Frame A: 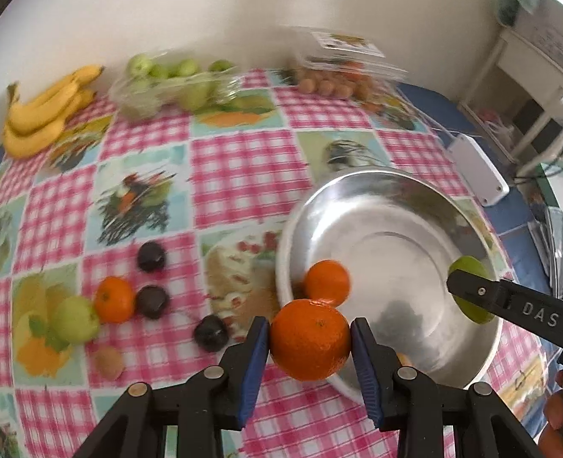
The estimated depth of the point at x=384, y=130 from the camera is 33.4 cm.
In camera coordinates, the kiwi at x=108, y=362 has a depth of 13.9 cm.
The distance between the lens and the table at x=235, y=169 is 26.3 cm.
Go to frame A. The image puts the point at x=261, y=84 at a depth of 36.6 cm.
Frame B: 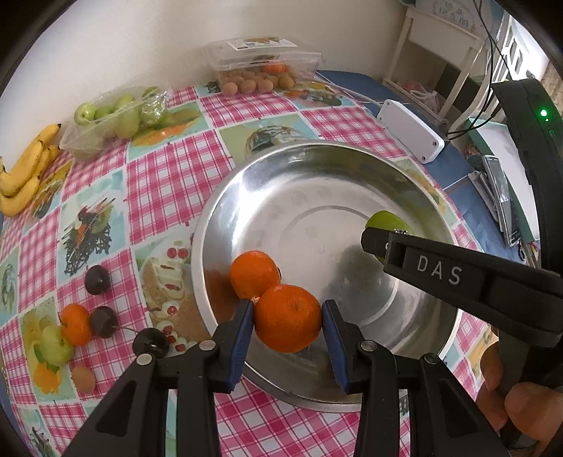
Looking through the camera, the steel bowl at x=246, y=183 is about 17.2 cm away.
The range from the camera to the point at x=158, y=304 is 14.6 cm.
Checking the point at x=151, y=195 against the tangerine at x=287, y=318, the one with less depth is the tangerine at x=287, y=318.
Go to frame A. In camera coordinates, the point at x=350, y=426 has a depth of 15.0 cm.
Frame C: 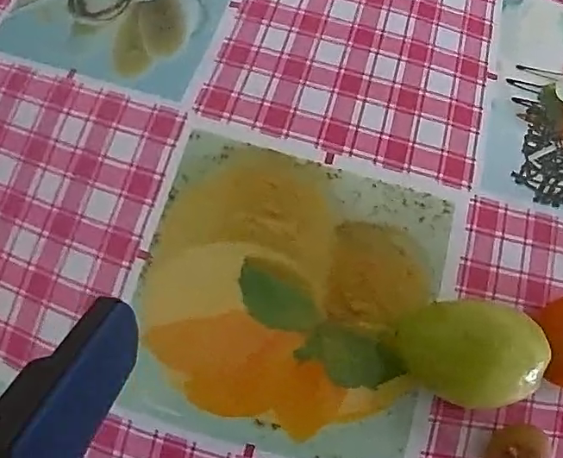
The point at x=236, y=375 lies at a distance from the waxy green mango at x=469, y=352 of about 8.2 cm.
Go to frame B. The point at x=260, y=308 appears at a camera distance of 10.8 cm.
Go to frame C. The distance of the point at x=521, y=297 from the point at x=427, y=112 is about 8.8 cm.
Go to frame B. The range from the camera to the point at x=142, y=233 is 16.8 cm.
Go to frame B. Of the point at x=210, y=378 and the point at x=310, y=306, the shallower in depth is the point at x=210, y=378.
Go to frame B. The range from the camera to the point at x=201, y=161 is 20.9 cm.
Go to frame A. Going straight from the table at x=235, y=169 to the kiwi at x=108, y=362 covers 21.2 cm.
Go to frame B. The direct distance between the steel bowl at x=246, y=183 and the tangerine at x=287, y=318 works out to 11.7 cm.
